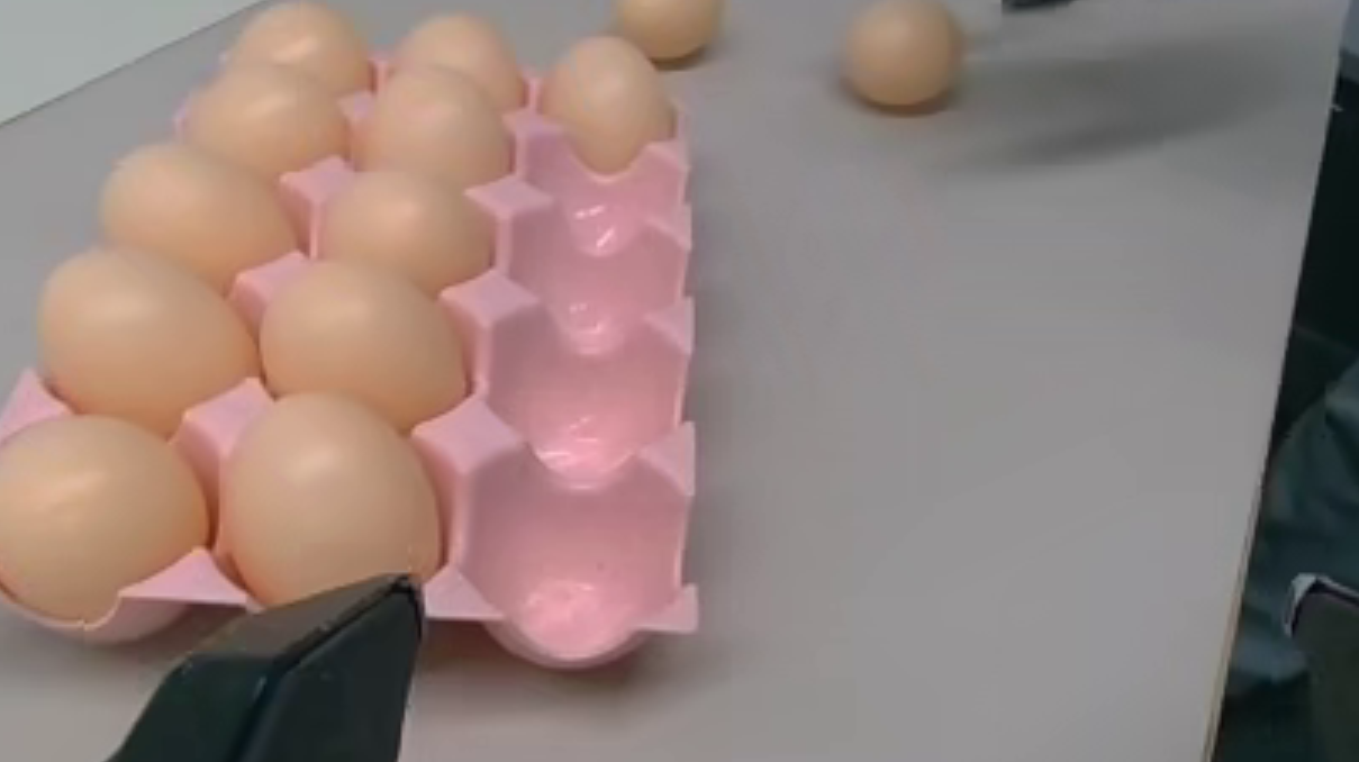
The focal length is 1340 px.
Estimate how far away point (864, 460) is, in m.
0.315
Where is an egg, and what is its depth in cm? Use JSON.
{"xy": [92, 507], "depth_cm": 22.5}
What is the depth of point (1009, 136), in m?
0.451
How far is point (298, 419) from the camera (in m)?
0.236
